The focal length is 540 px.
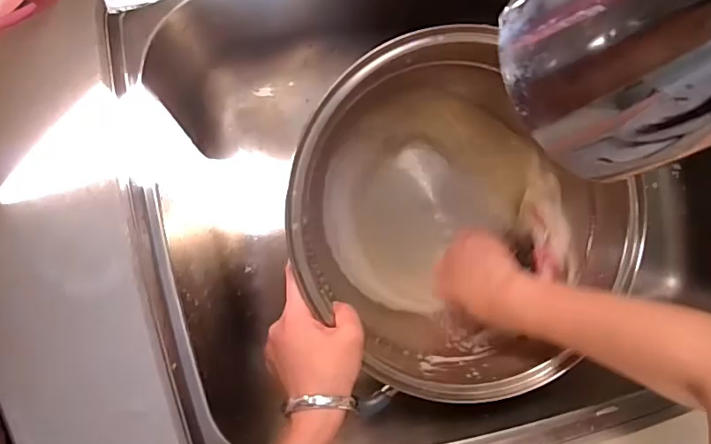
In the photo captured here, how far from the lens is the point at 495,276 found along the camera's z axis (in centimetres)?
46.8

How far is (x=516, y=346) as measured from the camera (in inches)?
20.92

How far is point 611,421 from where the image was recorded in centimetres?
40.5

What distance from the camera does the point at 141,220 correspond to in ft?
1.211

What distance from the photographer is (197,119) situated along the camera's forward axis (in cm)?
50.3

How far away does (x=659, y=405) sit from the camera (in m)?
0.405

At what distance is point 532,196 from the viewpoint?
554mm

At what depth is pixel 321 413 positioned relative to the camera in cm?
36.3
